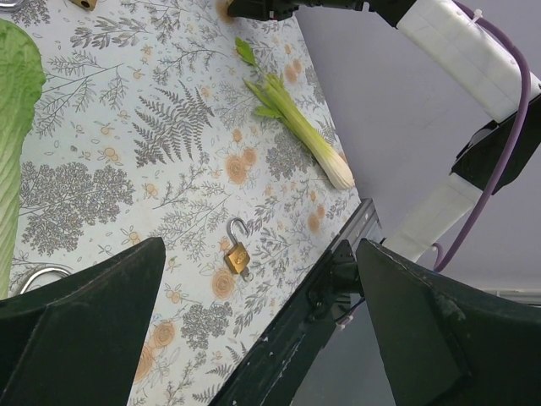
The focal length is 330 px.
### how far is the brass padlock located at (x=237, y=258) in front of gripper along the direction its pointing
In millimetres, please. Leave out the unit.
162

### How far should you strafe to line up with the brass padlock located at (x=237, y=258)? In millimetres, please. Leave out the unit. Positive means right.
-36

